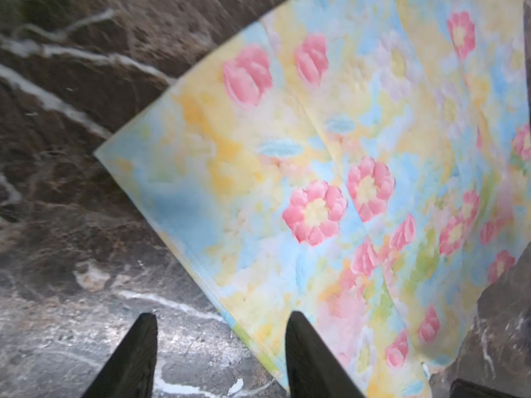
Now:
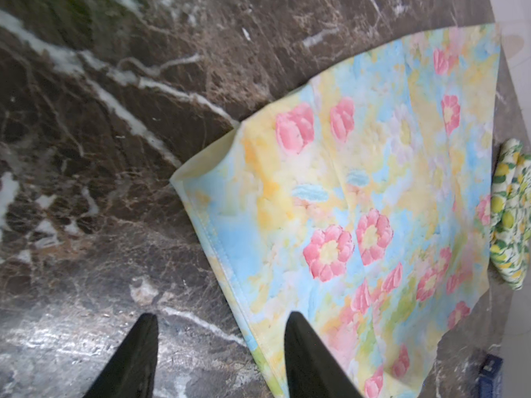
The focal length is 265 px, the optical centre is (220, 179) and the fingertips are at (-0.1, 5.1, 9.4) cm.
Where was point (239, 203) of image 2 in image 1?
[175, 167]
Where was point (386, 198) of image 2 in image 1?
[382, 143]
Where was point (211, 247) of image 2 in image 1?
[154, 220]
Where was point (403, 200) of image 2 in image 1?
[404, 142]
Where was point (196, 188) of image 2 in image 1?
[113, 154]
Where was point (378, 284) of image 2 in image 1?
[384, 241]
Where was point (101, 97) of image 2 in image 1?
[0, 74]
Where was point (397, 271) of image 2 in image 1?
[407, 224]
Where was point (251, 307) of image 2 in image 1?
[216, 281]
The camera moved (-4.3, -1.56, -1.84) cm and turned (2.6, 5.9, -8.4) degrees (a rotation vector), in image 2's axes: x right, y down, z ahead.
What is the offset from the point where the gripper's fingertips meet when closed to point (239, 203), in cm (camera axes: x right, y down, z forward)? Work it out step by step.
Same point in image 1: (175, 167)
Lens distortion: small
Corrected for the turn = (175, 167) rotated by (-2.6, -5.9, 8.4) degrees = (148, 170)
Disparity in x = 148 − 239 = -91 px
Pixels from centre = 148 − 220 = -72 px
Depth = (focal length × move right − pixels from centre × move ahead) / disparity = (265 × (-4.3) − (-72) × (-1.84)) / (-91) = (-1139.5 − 132.48) / (-91) = -1271.98 / (-91) = 14.0 cm
Right of the camera = (x − centre x) × depth / focal length = (239 − 220) × 14.0 / 265 = 1.0 cm
Down from the camera = (y − centre y) × depth / focal length = (203 − 179) × 14.0 / 265 = 1.3 cm
From the fingertips = (right, down, depth) − fingertips = (1.0, 1.3, 14.0) − (-0.1, 5.1, 9.4) = (1.1, -3.8, 4.6) cm
Between the fingers? no
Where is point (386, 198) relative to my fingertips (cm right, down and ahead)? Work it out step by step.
Same point in image 1: (382, 143)
Lens distortion: small
Corrected for the turn = (382, 143) rotated by (-2.6, -5.9, 8.4) degrees = (349, 177)
Disparity in x = 349 − 386 = -37 px
Pixels from centre = 349 − 220 = 129 px
Depth = (focal length × move right − pixels from centre × move ahead) / disparity = (265 × (-4.3) − 129 × (-1.84)) / (-37) = (-1139.5 − (-237.36)) / (-37) = -902.14 / (-37) = 24.4 cm
Right of the camera = (x − centre x) × depth / focal length = (386 − 220) × 24.4 / 265 = 15.3 cm
Down from the camera = (y − centre y) × depth / focal length = (198 − 179) × 24.4 / 265 = 1.7 cm
From the fingertips = (right, down, depth) − fingertips = (15.3, 1.7, 24.4) − (-0.1, 5.1, 9.4) = (15.4, -3.4, 15.0) cm
Between the fingers? no
